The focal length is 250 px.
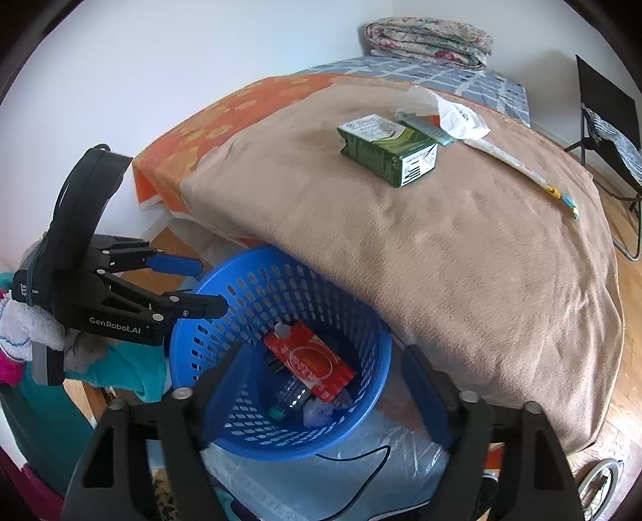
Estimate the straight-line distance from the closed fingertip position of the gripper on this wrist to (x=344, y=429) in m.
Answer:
0.11

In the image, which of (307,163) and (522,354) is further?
(307,163)

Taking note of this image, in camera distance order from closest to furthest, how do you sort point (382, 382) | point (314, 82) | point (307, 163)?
point (382, 382) → point (307, 163) → point (314, 82)

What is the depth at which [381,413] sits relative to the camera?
0.40 metres

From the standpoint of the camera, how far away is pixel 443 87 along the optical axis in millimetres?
557

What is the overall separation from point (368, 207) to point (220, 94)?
89.8 cm

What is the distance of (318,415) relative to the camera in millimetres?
377

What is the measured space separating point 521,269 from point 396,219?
0.14 m

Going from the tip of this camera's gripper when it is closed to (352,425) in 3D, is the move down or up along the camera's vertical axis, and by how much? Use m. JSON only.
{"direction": "down", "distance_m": 0.092}

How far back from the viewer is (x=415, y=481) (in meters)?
0.31

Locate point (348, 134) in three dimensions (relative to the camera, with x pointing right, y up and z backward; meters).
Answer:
(0.030, 0.167, -0.253)

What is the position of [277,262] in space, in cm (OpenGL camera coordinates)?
(-6.2, 2.1, -32.9)

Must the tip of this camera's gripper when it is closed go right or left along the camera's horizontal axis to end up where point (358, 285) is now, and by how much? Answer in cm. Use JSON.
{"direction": "right", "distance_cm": 2.8}

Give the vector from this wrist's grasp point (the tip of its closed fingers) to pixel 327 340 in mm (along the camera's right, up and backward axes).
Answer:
(6, -77, -310)

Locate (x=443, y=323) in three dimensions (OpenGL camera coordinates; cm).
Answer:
(9.3, -3.5, -17.4)

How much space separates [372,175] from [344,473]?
48.1cm

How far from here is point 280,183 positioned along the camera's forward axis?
0.915 feet

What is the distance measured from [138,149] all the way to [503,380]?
3.336 ft

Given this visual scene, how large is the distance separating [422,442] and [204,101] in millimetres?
1187

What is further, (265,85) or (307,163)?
(265,85)

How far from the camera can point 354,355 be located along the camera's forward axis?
41.5cm

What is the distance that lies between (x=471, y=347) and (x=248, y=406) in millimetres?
344

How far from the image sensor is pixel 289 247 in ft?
0.78

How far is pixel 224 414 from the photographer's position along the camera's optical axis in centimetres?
7.8

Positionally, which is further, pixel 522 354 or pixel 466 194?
pixel 466 194

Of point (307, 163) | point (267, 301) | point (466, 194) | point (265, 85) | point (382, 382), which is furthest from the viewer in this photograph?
point (265, 85)

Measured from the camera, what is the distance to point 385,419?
0.39 metres
